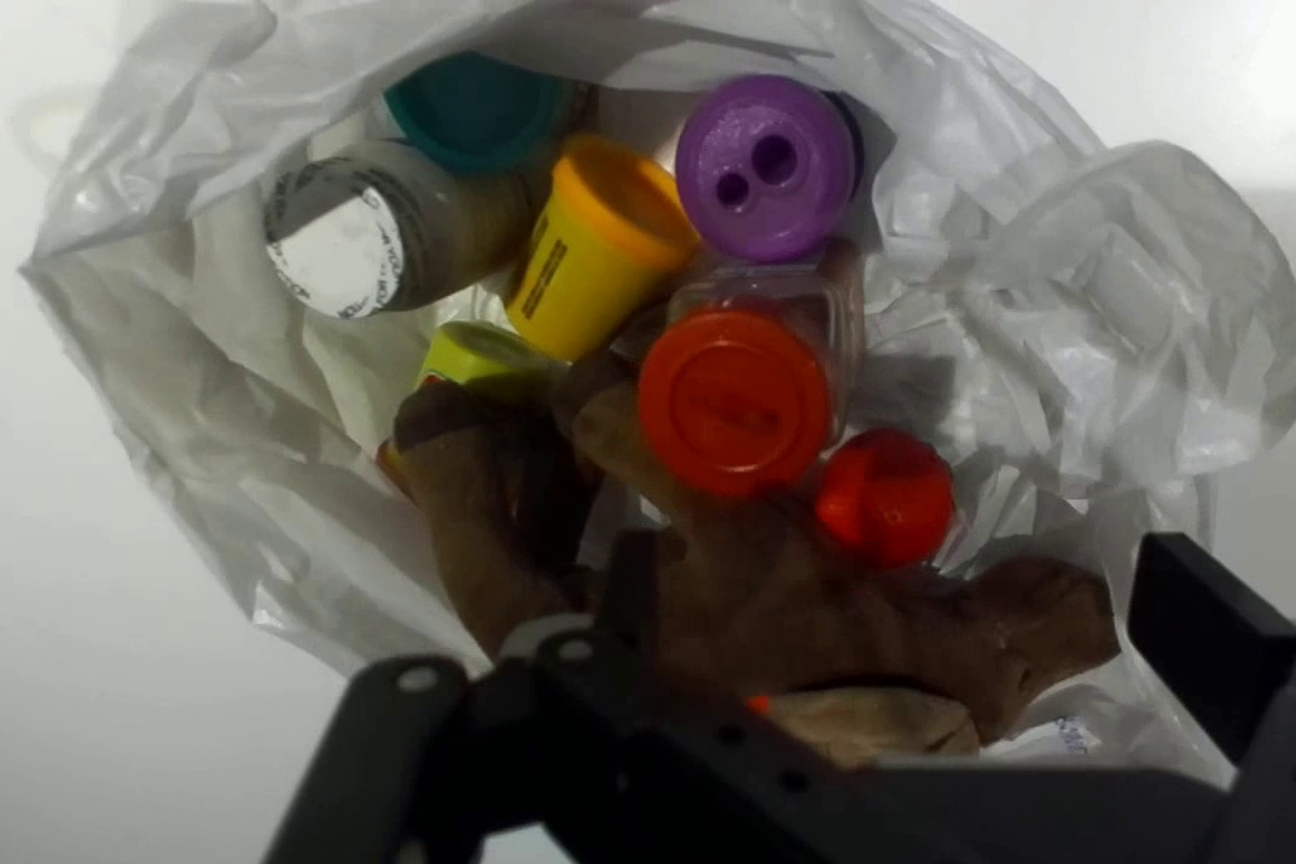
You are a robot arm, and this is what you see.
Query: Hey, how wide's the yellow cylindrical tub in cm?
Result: around 4.3 cm
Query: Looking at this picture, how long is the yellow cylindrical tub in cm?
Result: around 6.6 cm
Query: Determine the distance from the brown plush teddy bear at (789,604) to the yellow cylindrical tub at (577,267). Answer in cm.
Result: around 11.4 cm
